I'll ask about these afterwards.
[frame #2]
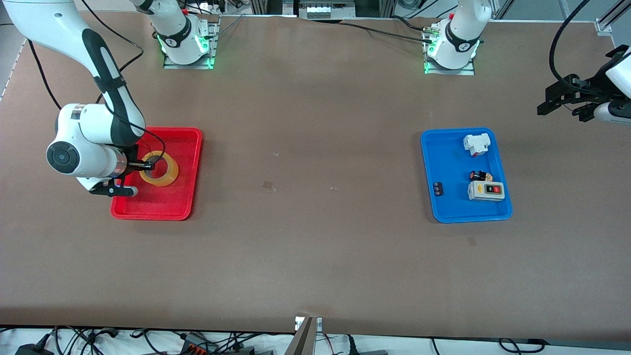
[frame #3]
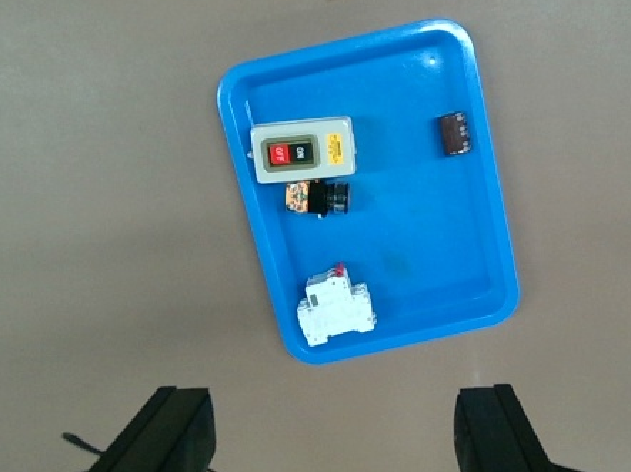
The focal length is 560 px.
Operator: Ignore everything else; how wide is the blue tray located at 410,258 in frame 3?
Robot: around 26.7 cm
